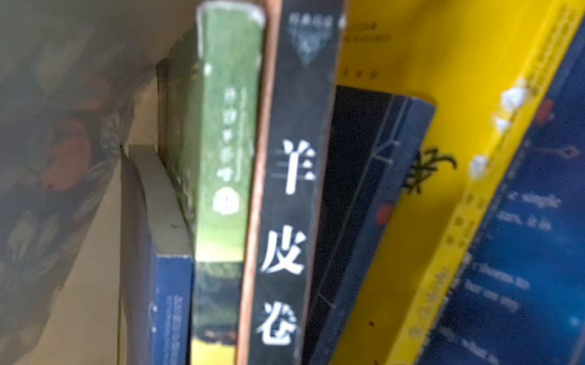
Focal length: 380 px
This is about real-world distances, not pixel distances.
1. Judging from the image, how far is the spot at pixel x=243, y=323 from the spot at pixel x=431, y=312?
In the real scene, the spot at pixel x=243, y=323 and the spot at pixel x=431, y=312 are separated by 78 millimetres, point to point.
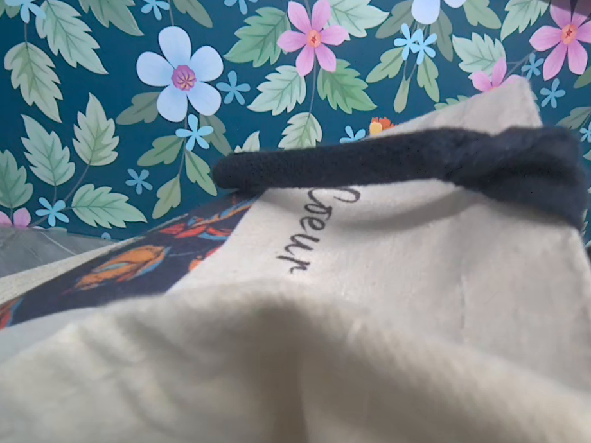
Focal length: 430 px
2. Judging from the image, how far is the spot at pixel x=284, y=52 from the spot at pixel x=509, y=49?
In the real scene, the spot at pixel x=284, y=52 and the spot at pixel x=509, y=49 are separated by 273 millimetres, point to point.
